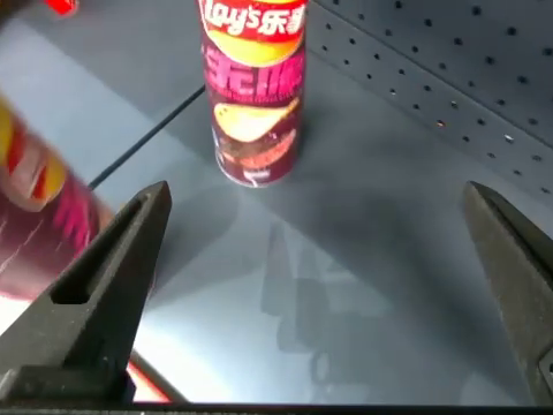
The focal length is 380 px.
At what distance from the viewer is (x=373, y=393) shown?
9.80 inches

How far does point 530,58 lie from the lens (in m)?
0.247

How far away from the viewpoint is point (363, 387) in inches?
9.84

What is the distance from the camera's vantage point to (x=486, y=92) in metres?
0.283

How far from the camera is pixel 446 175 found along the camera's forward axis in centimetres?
32.2

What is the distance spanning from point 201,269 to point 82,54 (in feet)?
0.793

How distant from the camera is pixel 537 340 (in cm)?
8.5

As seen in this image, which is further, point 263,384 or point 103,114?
point 103,114

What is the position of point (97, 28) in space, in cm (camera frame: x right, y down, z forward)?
(-17.6, -17.6, 37.3)

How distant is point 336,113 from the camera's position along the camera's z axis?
0.342m

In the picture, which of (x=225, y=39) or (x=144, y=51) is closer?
(x=225, y=39)

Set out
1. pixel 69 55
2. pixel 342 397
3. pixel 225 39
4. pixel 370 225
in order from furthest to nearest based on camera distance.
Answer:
pixel 69 55 > pixel 370 225 > pixel 342 397 > pixel 225 39

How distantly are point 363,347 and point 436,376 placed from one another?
0.052 metres

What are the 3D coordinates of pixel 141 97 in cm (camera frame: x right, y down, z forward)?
(-12.2, -9.9, 34.2)

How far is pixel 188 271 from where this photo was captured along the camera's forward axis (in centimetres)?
27.7

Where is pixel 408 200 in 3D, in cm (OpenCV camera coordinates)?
(10.9, -0.6, 31.0)

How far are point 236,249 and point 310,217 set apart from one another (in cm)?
6.3

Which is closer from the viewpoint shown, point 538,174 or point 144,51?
point 538,174

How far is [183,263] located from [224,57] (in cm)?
15.5

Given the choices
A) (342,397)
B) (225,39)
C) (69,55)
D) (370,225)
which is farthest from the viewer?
(69,55)

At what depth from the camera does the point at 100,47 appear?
0.363 m

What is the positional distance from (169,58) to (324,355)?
29.8 centimetres

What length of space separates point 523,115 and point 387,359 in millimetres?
204
